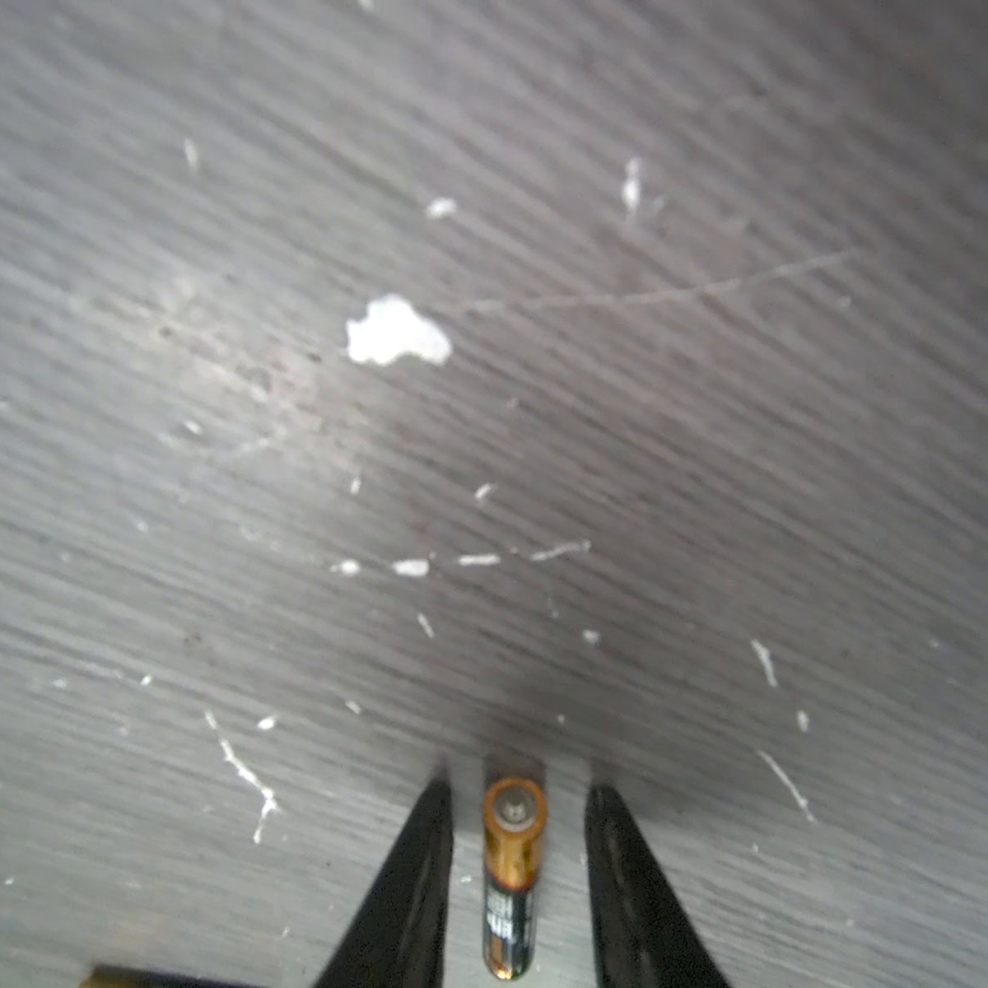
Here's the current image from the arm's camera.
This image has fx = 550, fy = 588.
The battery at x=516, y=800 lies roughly 0.006 meters from the fingertips.
